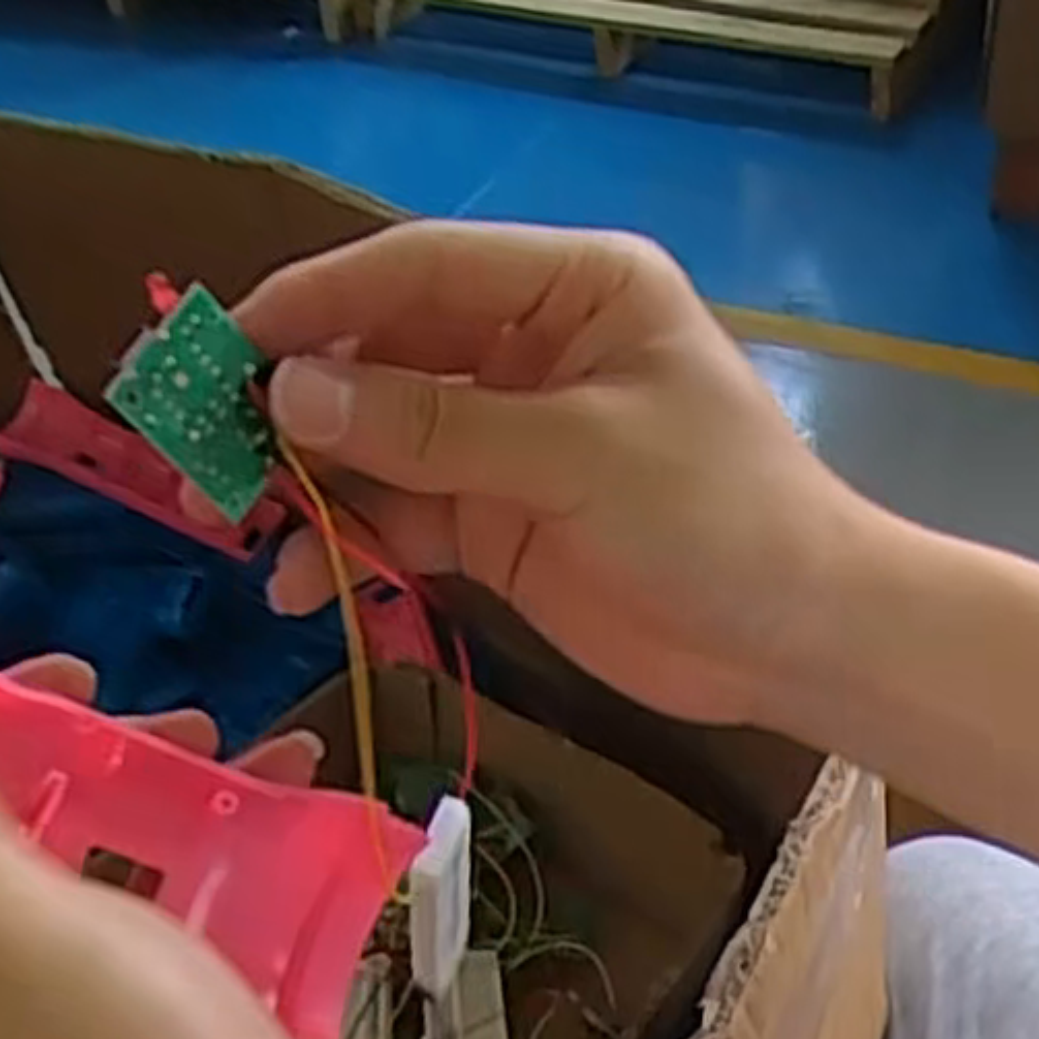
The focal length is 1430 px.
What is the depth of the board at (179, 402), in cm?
25.2
